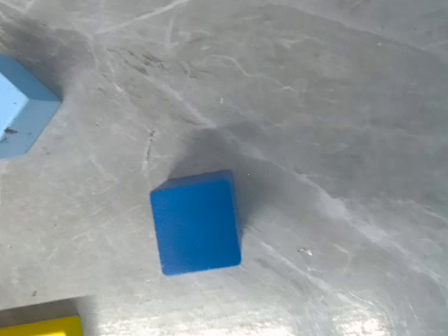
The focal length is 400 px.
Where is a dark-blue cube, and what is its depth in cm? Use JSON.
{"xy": [196, 222], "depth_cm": 14.4}
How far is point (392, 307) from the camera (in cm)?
16.7
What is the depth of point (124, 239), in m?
0.18
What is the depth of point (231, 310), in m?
0.17
